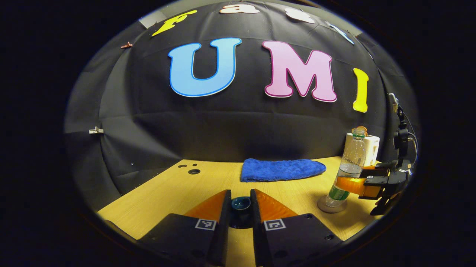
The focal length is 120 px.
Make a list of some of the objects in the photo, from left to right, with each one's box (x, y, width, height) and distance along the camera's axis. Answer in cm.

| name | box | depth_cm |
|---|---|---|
| blue letter | [168, 38, 73, 59] | 39.8 |
| blue towel | [241, 158, 85, 24] | 43.8 |
| pink letter | [262, 41, 75, 61] | 35.7 |

